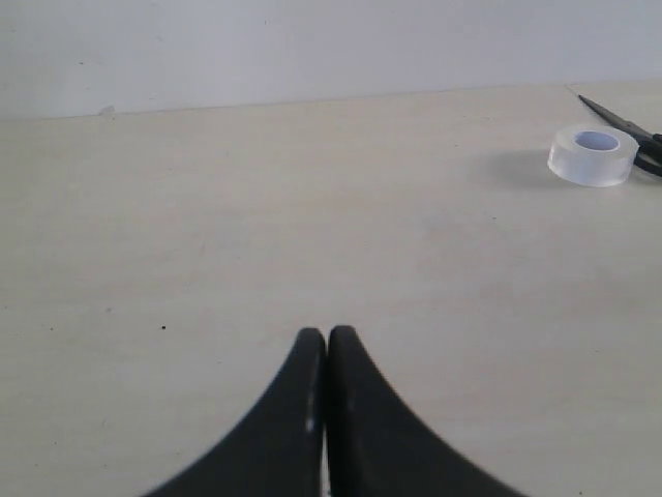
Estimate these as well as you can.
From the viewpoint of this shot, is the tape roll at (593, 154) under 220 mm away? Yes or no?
No.
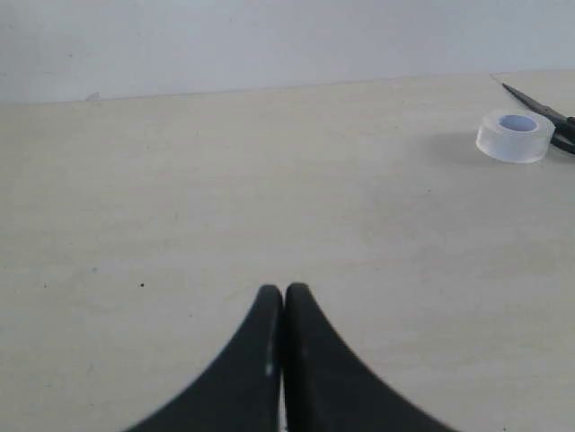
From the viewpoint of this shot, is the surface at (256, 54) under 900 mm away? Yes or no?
Yes.
